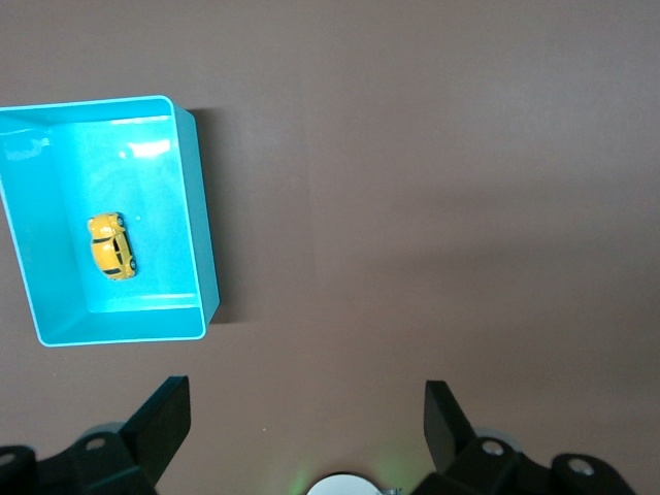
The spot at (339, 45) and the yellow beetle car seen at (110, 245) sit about 44.4cm from each other.
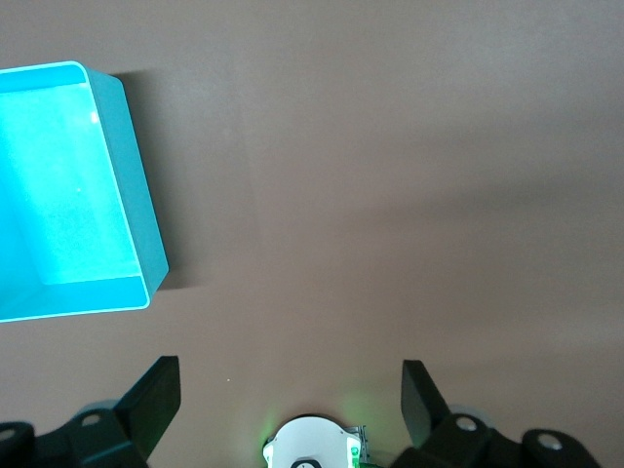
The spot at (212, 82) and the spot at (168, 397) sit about 48.0cm from each other.
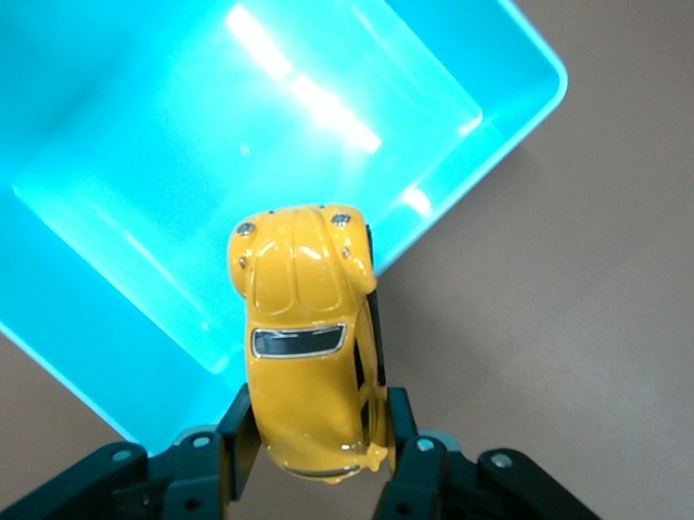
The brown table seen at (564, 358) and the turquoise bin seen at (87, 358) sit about 35.9cm from each other.
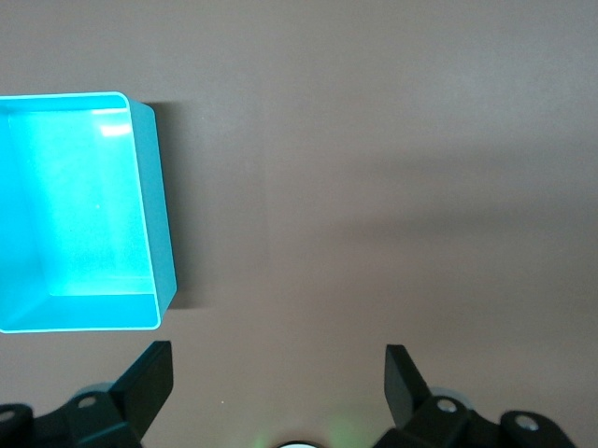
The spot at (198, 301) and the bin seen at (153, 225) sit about 16.6cm from each other.
